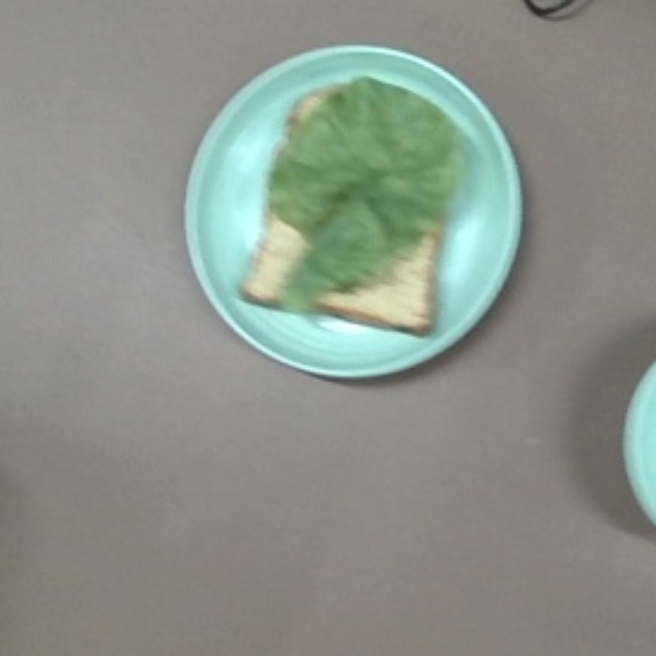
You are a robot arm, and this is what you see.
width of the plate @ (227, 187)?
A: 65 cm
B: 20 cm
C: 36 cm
B: 20 cm
